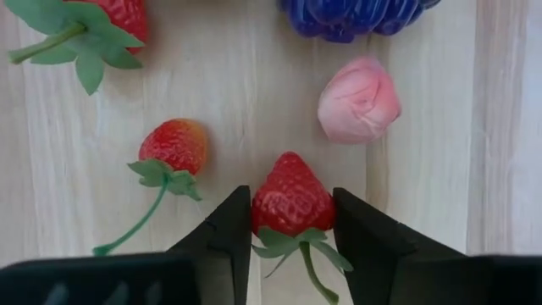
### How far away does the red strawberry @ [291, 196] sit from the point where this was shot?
9.1 centimeters

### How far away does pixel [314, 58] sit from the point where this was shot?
11.1 centimeters

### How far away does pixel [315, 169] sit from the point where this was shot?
11.5 centimeters

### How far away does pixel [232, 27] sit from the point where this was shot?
10.9 centimeters

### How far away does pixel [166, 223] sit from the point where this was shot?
11.4 centimeters

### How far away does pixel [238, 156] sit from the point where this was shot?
11.3 centimeters

